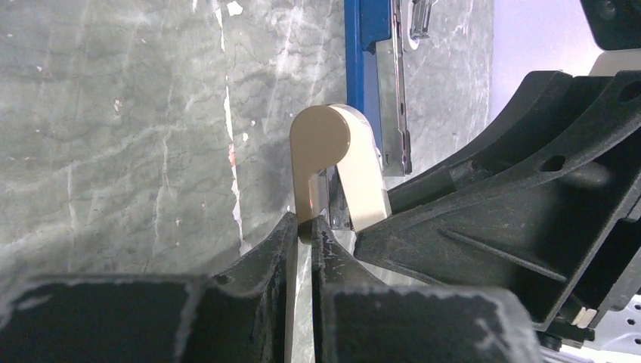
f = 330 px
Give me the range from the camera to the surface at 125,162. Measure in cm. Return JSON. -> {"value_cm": 12.0}
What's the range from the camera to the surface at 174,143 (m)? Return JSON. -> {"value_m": 0.135}
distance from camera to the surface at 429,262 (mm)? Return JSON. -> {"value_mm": 136}
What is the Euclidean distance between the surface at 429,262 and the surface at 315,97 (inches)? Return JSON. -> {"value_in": 4.8}
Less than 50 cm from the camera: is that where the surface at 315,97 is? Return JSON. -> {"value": true}
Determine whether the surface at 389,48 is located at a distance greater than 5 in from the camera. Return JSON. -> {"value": true}
